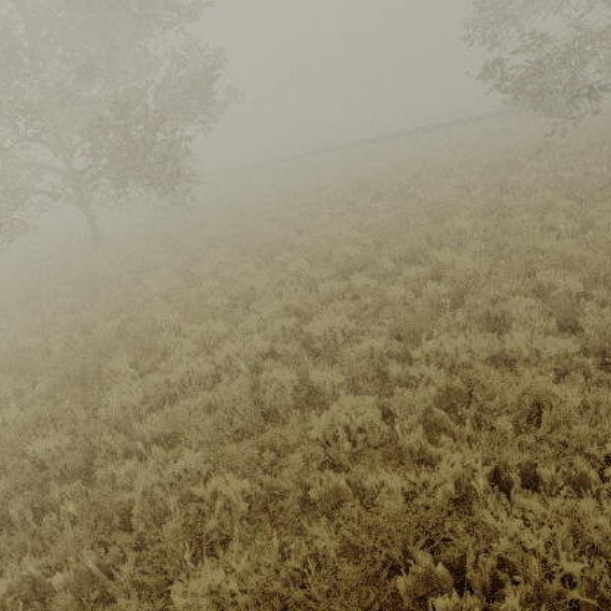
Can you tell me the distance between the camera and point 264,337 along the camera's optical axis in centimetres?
819

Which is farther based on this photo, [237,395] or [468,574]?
[237,395]

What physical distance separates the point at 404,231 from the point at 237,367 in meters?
6.98

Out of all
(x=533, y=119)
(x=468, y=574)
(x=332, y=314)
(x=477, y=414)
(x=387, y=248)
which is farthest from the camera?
(x=533, y=119)

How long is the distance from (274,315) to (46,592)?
17.5 feet

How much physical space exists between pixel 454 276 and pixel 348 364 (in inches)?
142

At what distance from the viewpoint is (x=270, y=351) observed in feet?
27.0

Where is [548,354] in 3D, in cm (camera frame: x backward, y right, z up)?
(-613, 283, -55)

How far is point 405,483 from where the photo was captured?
4625 mm

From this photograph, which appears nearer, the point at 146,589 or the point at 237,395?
the point at 146,589

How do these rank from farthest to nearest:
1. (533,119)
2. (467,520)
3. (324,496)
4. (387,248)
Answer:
(533,119) → (387,248) → (324,496) → (467,520)

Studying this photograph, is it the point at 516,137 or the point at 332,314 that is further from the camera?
the point at 516,137

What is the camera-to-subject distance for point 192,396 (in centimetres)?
719

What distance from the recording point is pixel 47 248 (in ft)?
65.9

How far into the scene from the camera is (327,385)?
635 cm

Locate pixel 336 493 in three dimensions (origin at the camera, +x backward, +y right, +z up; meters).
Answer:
(-5.00, 0.27, -1.89)

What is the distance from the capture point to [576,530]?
4097 millimetres

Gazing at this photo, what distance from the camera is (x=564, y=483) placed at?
4.72 metres

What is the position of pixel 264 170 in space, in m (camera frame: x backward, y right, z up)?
(-33.12, -3.10, 9.79)

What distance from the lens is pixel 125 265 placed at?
14.8 meters

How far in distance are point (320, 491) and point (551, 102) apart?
16040mm

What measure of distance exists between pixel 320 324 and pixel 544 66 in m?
15.8
